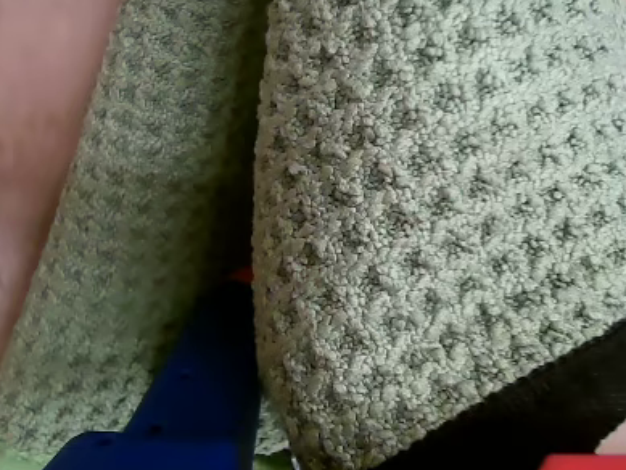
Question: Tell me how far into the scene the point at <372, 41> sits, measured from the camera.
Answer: Roughly 102 mm.

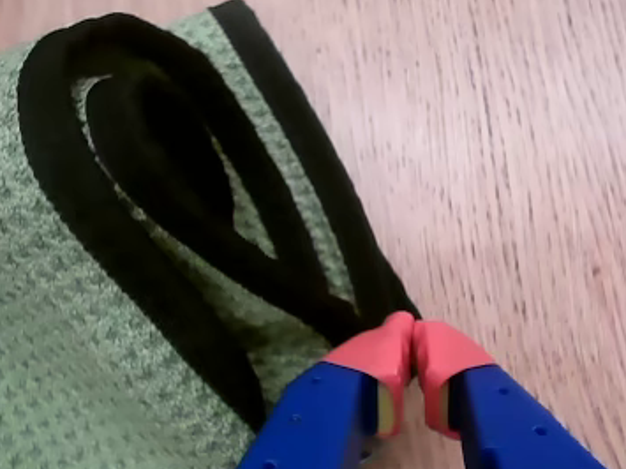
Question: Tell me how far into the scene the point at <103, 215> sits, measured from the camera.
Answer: Roughly 176 mm.

